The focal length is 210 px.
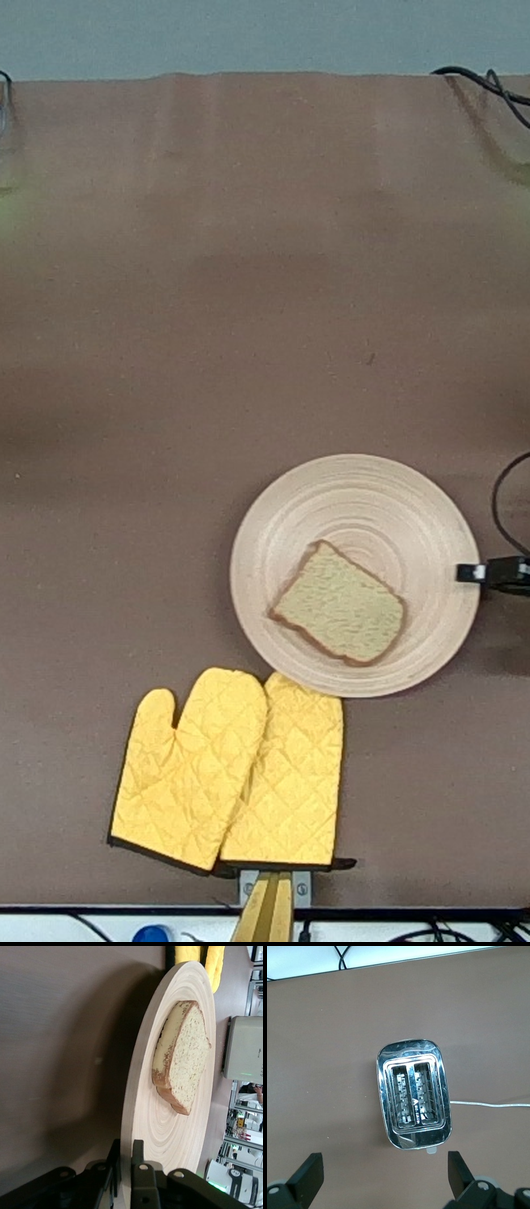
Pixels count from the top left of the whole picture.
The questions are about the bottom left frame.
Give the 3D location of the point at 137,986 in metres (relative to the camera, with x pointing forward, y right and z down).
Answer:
(0.201, 0.006, -0.085)

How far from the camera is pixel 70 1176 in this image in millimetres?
110

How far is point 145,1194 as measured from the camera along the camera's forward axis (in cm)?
8.8

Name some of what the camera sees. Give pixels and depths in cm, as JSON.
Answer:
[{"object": "plate", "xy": [150, 1127], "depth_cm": 19.1}, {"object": "bread", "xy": [182, 1055], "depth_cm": 18.9}]

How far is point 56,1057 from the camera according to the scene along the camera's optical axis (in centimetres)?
13.4

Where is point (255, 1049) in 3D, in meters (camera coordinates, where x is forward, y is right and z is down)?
(0.734, 0.442, -0.101)

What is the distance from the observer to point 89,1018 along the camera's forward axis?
154mm

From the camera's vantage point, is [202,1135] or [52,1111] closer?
[52,1111]

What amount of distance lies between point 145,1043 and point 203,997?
154mm

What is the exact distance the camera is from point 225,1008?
0.67 metres

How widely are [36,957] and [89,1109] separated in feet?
0.35

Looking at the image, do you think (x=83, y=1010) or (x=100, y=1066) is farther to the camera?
(x=100, y=1066)

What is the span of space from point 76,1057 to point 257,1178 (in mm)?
1029

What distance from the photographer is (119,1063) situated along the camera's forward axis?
0.637 ft

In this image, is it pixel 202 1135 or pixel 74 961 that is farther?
pixel 202 1135

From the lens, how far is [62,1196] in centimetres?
10.8

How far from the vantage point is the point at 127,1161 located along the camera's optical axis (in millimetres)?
128

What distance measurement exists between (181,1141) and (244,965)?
963 millimetres
